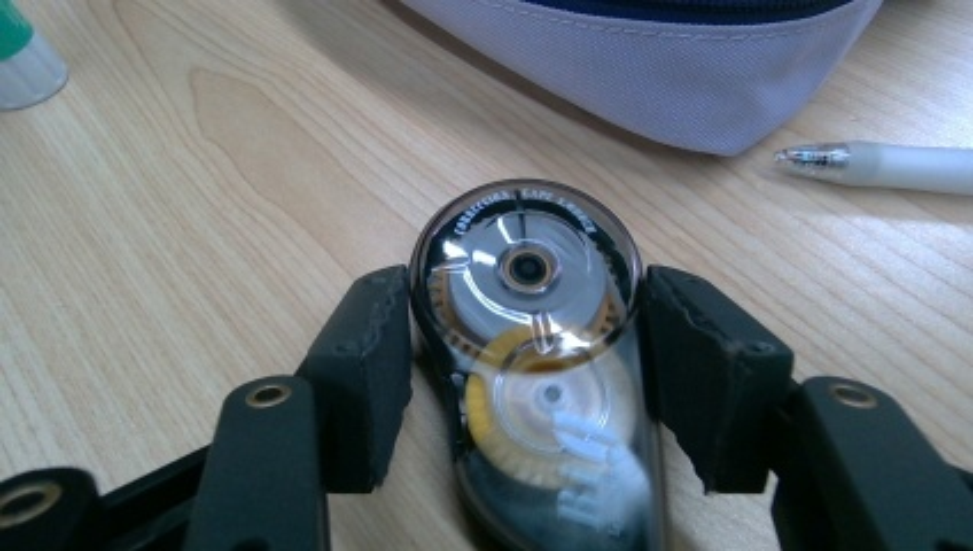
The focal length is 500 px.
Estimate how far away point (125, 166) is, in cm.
14.1
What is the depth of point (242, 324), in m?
0.116
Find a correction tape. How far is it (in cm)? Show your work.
Location: (524, 258)
Edges: (442, 378), (639, 358)
Apparent size = √((639 − 442)² + (378 − 358)²) = 198 px
True size ≈ 3.4 cm
Depth = focal length × true size ÷ apparent size = 500 × 3.4 ÷ 198 = 8.6 cm
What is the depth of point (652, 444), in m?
0.081
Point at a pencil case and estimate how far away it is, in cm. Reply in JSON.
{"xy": [698, 72], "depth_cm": 11.7}
